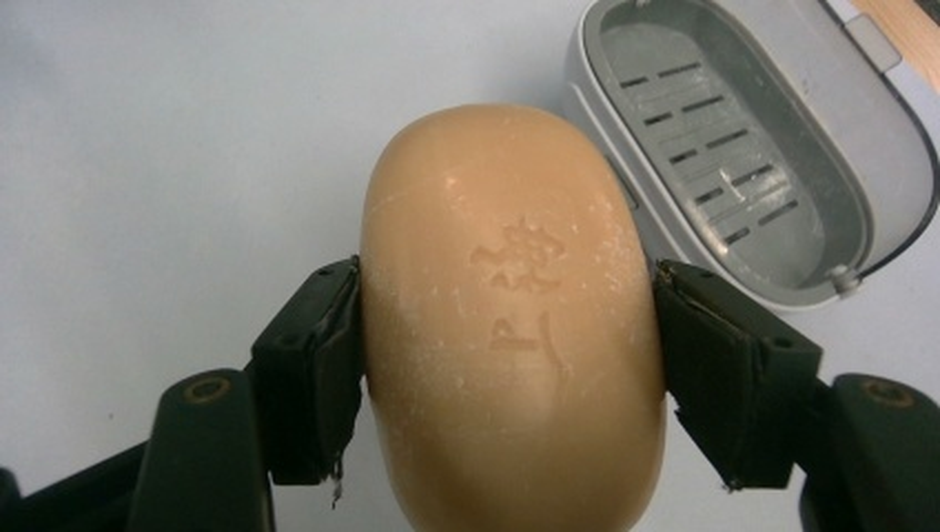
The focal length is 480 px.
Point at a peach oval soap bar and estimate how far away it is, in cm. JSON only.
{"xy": [513, 364], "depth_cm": 7.5}
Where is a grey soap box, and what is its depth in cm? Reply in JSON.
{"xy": [754, 109], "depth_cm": 18.6}
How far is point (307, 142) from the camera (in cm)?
19.9
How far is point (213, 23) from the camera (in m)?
0.208
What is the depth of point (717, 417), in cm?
7.5
